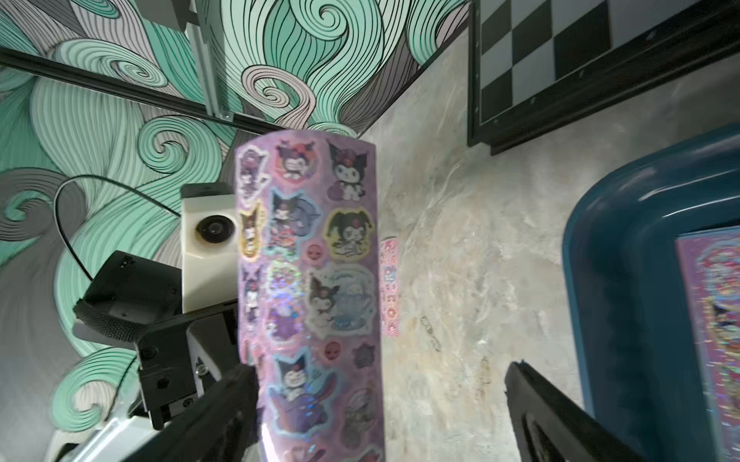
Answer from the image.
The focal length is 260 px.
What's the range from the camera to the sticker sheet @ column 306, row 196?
4.0 inches
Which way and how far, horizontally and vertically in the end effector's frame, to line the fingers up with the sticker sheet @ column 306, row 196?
left: 1.1 inches, up: 2.1 inches
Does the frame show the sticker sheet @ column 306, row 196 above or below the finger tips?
above
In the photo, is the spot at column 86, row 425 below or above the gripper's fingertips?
below
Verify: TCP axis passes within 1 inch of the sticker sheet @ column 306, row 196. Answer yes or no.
no
